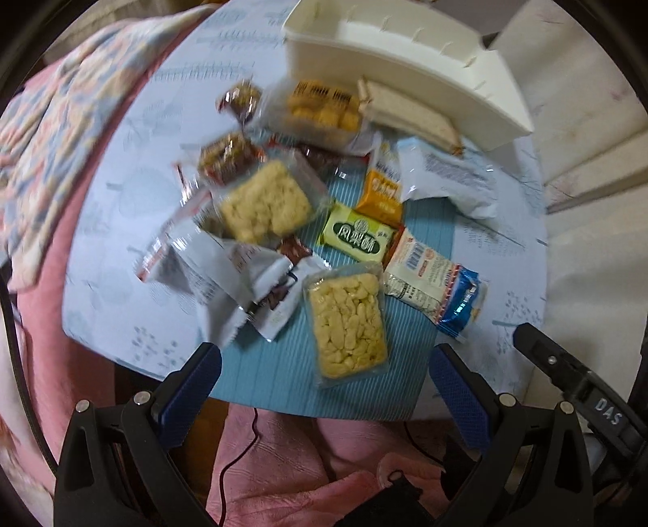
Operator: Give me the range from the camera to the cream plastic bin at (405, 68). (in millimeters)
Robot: around 160mm
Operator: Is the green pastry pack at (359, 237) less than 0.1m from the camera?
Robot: no
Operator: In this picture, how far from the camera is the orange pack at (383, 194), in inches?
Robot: around 8.6in
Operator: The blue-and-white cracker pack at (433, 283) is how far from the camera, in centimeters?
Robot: around 24.0cm
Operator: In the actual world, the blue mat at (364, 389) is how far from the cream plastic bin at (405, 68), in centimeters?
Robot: around 32.5cm
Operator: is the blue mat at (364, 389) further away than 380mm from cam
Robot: no
